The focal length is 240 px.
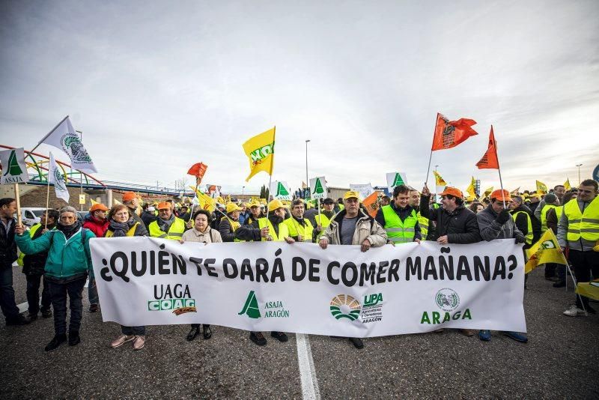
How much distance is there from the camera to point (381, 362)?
2.93m

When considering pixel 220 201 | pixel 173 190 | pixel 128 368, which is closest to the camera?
pixel 128 368

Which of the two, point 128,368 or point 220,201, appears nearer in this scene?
point 128,368

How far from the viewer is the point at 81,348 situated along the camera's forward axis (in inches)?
130

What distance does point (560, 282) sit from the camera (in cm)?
550

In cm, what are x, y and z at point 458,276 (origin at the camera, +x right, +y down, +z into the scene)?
(235, 113, 348)

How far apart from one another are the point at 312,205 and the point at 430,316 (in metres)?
9.76

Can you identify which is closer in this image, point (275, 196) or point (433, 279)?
point (433, 279)

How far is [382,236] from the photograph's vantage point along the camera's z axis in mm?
3484

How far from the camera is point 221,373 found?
2.80 metres

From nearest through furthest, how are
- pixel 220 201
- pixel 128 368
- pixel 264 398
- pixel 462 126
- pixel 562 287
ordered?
pixel 264 398
pixel 128 368
pixel 462 126
pixel 562 287
pixel 220 201

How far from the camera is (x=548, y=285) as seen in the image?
5.61m

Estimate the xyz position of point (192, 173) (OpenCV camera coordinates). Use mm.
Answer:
(-3489, -863, 7645)

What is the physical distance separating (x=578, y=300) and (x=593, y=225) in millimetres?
1459

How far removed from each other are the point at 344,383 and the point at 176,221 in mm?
4037

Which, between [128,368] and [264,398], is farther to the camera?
[128,368]

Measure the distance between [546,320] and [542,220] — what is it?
382 centimetres

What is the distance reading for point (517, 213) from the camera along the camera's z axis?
579cm

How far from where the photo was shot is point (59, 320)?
339 cm

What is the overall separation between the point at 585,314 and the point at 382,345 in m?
3.91

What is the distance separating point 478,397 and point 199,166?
7.77 metres

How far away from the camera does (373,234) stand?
3.52 metres

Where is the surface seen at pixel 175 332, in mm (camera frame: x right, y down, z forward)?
(-1964, 2106, 3730)
